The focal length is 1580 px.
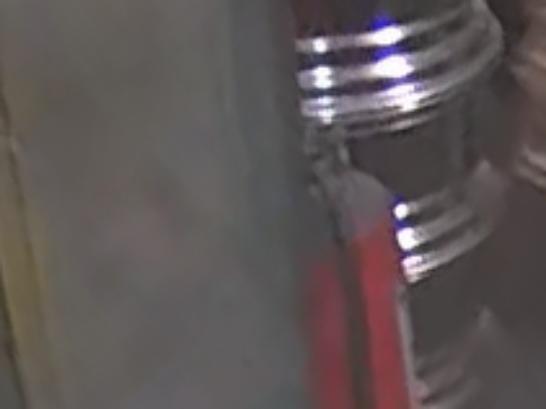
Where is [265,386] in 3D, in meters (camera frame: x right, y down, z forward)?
(-0.007, 0.170, 1.478)

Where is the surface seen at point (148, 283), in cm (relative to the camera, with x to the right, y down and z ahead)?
(-10.4, 6.7, 134.7)

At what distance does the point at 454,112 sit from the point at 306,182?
466 millimetres

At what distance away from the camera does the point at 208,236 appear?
1.374 metres

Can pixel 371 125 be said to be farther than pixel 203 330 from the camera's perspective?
Yes

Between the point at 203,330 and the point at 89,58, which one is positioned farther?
the point at 203,330

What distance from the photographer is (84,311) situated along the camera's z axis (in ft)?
4.292

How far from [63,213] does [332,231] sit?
306 millimetres

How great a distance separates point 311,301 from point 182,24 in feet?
1.156

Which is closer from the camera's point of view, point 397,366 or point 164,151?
point 164,151

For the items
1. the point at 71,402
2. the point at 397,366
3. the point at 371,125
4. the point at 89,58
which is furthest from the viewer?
the point at 371,125

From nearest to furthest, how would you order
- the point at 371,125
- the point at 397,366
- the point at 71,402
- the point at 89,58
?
the point at 89,58 < the point at 71,402 < the point at 397,366 < the point at 371,125

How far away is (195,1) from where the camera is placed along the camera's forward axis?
4.061ft

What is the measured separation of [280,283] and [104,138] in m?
0.271

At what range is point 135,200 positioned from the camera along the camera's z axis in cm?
128.7

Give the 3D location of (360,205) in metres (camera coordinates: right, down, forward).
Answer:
(0.082, 0.001, 1.478)

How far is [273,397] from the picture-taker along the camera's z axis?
1487mm

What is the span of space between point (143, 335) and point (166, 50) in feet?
0.863

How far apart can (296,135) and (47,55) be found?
0.270 metres

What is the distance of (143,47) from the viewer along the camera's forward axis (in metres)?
1.232

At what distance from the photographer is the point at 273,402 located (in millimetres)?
1488

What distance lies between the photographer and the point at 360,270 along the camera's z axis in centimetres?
150.5

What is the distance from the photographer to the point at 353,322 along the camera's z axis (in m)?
1.508
